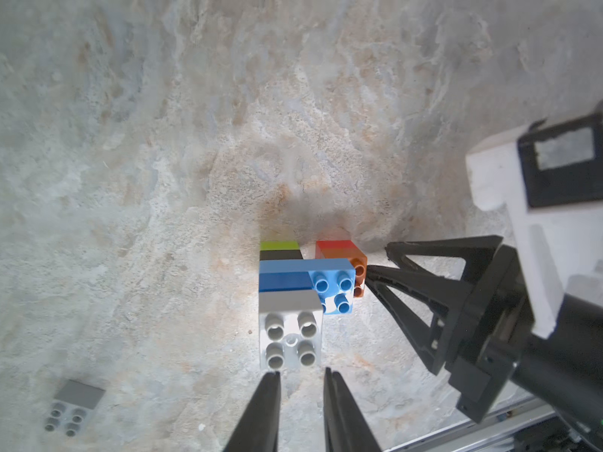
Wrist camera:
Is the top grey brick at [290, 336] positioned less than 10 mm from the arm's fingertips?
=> nope
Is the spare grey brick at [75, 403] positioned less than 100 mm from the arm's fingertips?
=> nope
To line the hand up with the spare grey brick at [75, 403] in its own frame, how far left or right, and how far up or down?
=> left 189 mm; down 121 mm
